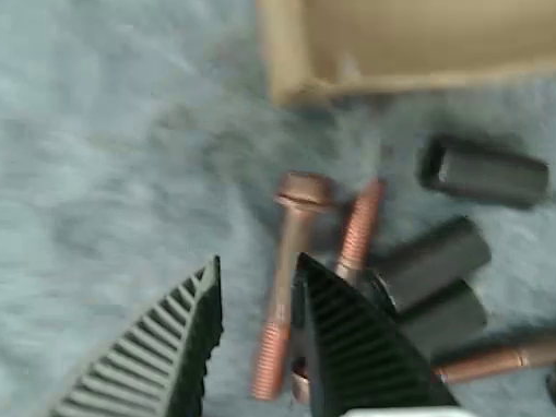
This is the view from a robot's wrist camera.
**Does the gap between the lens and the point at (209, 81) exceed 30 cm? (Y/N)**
N.

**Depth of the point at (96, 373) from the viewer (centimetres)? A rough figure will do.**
9 cm.

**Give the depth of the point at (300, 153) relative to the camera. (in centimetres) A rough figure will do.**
15 cm.

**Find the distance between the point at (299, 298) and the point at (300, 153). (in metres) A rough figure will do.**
0.05 m.

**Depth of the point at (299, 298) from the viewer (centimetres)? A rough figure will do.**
12 cm.

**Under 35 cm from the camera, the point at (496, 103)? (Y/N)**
Y.

